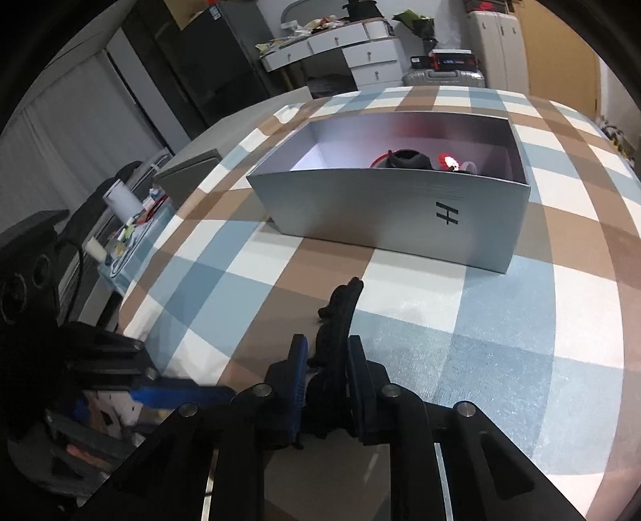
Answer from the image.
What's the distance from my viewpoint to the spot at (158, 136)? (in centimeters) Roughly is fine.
about 214 centimeters
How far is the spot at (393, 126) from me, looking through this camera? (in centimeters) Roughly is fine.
about 17 centimeters
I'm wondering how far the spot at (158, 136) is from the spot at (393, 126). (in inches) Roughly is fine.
about 132 inches
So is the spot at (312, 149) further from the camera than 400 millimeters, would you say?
nope
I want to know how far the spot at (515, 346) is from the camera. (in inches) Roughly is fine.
about 4 inches
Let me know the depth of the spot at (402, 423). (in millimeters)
about 62 millimeters
